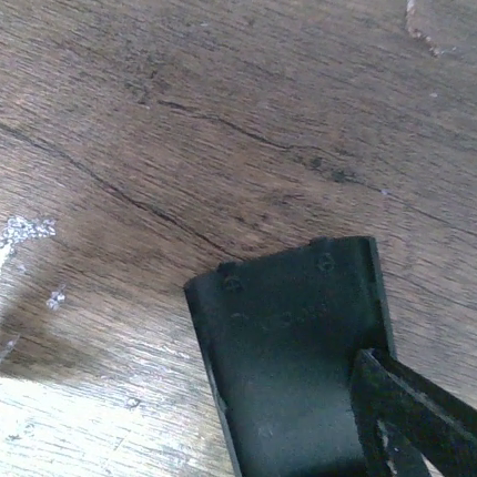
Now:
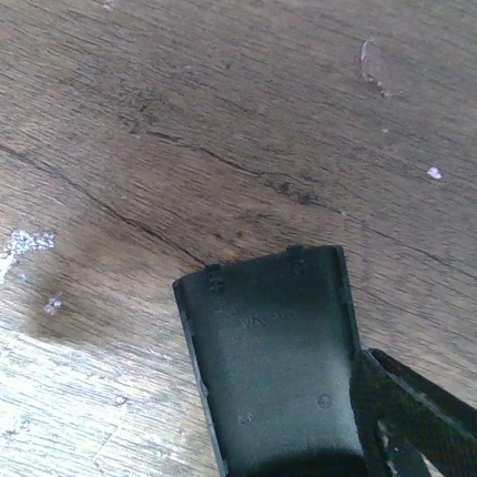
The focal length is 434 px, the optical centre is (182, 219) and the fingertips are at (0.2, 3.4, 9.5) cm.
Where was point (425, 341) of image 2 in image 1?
[476, 336]
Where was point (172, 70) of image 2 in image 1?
[186, 29]
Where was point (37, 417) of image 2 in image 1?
[42, 421]
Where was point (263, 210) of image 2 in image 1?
[291, 189]
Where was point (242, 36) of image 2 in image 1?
out of view
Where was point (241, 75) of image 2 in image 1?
[266, 34]
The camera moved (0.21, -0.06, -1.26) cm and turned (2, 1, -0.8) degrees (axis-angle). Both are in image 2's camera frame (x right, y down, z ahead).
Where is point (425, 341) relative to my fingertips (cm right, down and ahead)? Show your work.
In image 1: (476, 336)
Lens distortion: small
Corrected for the turn = (476, 336) rotated by (-2, -1, 0.8) degrees = (466, 355)
Disparity in x = 466 - 425 = 41 px
Pixels from centre = 466 - 182 = 284 px
Depth = (focal length · move right - pixels from centre · move ahead) / disparity = (434 · 0.21 - 284 · (-1.26)) / 41 = (91.14 - (-357.84)) / 41 = 448.98 / 41 = 11.0 cm
Right of the camera = (x - centre x) · depth / focal length = (425 - 182) · 11.0 / 434 = 6.2 cm
Down from the camera = (y - centre y) · depth / focal length = (341 - 219) · 11.0 / 434 = 3.1 cm
Offset = (right, down, depth) - fingertips = (6.2, 3.1, 11.0) - (0.2, 3.4, 9.5) = (6.0, -0.3, 1.5) cm
Between the fingers? no
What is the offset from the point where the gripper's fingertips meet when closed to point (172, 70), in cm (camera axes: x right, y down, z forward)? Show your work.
In image 1: (186, 29)
Lens distortion: small
Corrected for the turn = (186, 29) rotated by (-2, -1, 0.8) degrees = (181, 47)
Disparity in y = 47 - 70 = -23 px
Pixels from centre = 47 - 219 = -172 px
Depth = (focal length · move down - pixels from centre · move ahead) / disparity = (434 · (-0.06) - (-172) · (-1.26)) / (-23) = (-26.04 - 216.72) / (-23) = -242.76 / (-23) = 10.6 cm
Right of the camera = (x - centre x) · depth / focal length = (172 - 182) · 10.6 / 434 = -0.2 cm
Down from the camera = (y - centre y) · depth / focal length = (70 - 219) · 10.6 / 434 = -3.6 cm
Offset = (right, down, depth) - fingertips = (-0.2, -3.6, 10.6) - (0.2, 3.4, 9.5) = (-0.4, -7.0, 1.1) cm
Between the fingers? no
